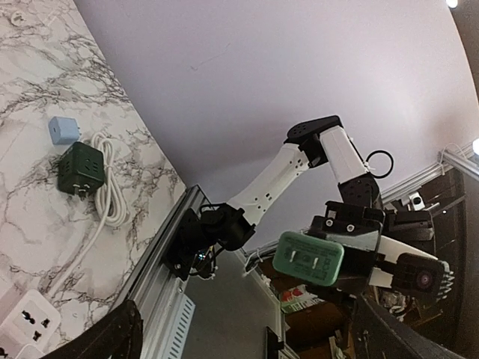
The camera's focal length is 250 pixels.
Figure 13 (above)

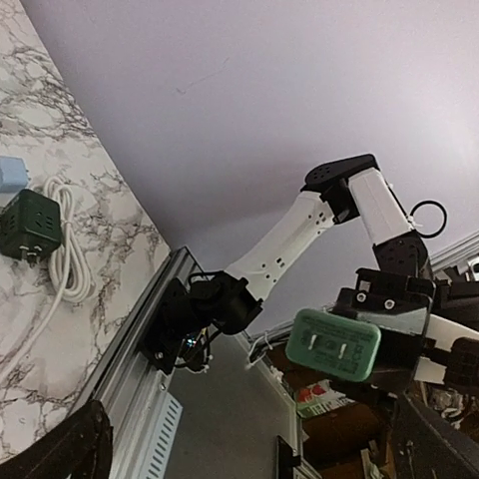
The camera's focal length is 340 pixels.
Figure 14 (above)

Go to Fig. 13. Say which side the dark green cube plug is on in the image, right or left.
left
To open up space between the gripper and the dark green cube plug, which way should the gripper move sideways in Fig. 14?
right
